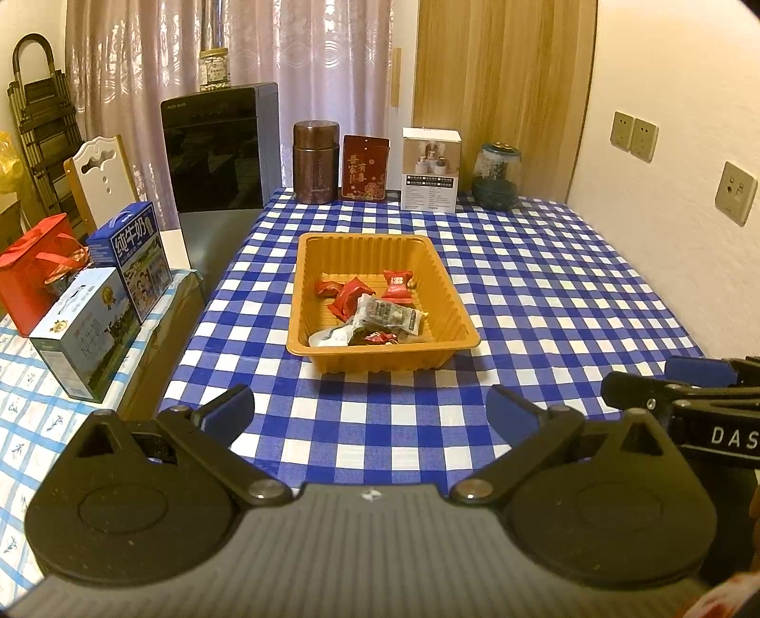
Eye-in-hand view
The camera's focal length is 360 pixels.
Can the hand, opened 0.04 m, get around the red tin?
no
Which is the more faraway one, the white box or the blue-checked table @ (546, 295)?
the white box
Given the orange plastic tray and the brown canister, return the one farther from the camera.
the brown canister
Which object, the red tin or the grey packet, has more distance to the camera?
the red tin
